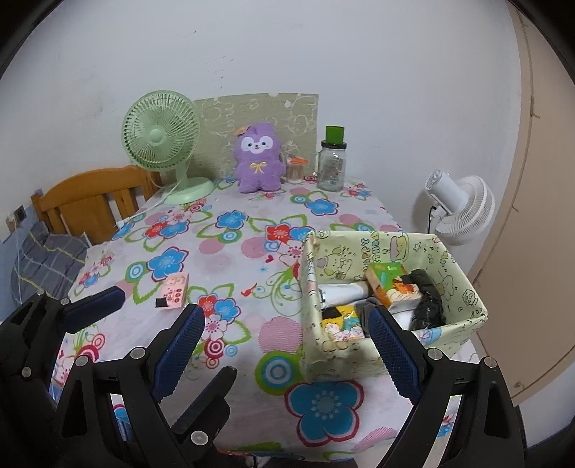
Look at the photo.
Q1. What would you say the width of the purple plush toy at column 257, row 158 is, in cm? A rough figure will do. Say it as you would aloud.
A1. Thirteen centimetres.

Q2. From the camera's point of view, is the pink card at column 174, row 289 or the white fan at column 459, row 205 farther away?
A2. The white fan.

Q3. Depth-wise, which is further back, the green-orange pack at column 389, row 284 or the green desk fan at column 161, row 133?
A3. The green desk fan.

Q4. What distance is the green lid at column 335, row 135 from the camera at, in cm? A rough figure will do. Say it as you would aloud.
A4. Fifty-three centimetres.

